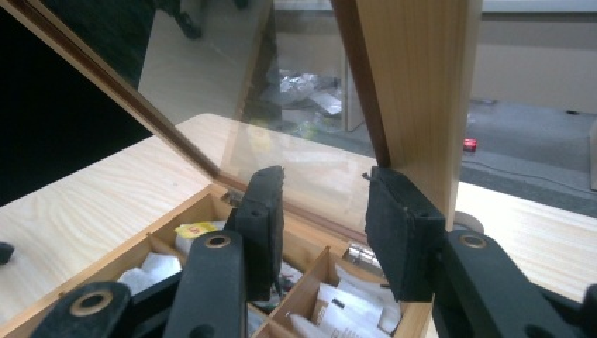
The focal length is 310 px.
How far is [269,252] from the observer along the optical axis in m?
0.074

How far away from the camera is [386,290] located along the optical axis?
8.18 inches

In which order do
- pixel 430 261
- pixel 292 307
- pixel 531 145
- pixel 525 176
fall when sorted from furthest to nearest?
pixel 531 145, pixel 525 176, pixel 292 307, pixel 430 261

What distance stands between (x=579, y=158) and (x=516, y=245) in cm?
155.0

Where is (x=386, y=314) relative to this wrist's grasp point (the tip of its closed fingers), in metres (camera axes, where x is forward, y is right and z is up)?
(0.102, 0.053, -0.096)

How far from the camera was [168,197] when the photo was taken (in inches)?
16.71

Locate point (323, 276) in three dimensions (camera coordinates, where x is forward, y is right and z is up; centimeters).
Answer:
(23.4, 1.9, -8.3)

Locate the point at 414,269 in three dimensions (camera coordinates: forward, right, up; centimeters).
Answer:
(7.5, 2.9, -2.5)

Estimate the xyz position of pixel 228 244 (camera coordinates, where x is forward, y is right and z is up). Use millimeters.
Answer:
(67, -15, -16)

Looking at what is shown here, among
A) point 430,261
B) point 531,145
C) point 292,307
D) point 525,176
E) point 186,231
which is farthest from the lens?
point 531,145

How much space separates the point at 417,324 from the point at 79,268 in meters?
0.350

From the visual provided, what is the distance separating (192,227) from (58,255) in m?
0.205

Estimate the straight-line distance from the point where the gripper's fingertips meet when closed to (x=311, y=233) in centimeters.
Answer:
14.2

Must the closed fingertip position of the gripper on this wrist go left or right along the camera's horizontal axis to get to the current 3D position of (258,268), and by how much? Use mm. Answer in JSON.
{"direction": "left", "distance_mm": 18}

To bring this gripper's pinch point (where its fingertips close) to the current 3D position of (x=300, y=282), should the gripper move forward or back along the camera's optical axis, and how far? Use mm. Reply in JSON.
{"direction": "forward", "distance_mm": 97}

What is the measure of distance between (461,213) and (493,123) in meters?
1.688

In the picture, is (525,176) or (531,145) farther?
(531,145)

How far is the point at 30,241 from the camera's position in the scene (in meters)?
0.376

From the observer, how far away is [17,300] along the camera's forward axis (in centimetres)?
30.8

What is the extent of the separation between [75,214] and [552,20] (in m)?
1.581

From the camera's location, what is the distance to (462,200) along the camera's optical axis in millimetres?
374

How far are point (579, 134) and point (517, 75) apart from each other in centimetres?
65.4

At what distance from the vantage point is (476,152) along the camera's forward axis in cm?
151.9

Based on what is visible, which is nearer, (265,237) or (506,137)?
(265,237)

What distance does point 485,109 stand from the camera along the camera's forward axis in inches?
74.38

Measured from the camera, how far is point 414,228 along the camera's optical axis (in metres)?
0.072

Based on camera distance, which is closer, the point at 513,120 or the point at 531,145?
the point at 531,145
